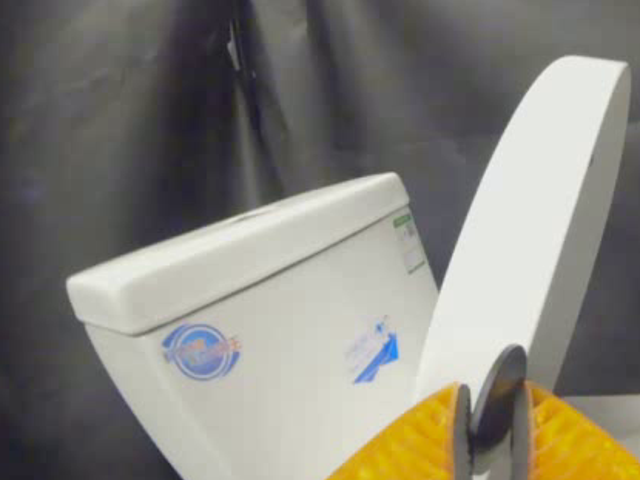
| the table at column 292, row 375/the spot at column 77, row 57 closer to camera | Not in view. |
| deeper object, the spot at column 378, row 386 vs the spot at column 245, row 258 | The spot at column 378, row 386. |
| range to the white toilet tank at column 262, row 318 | 0.34 m. |
